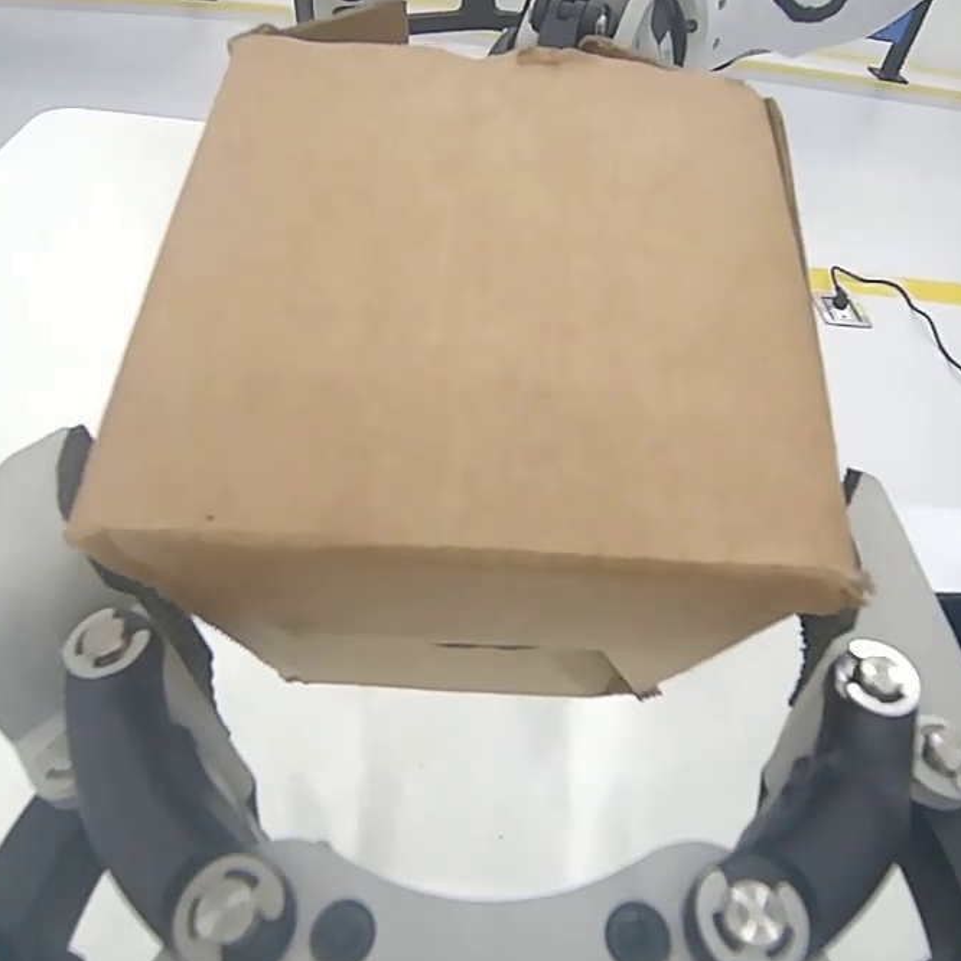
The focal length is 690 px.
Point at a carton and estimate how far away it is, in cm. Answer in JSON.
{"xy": [465, 325], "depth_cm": 8.7}
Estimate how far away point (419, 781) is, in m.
0.269
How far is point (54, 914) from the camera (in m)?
0.074
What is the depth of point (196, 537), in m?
0.074
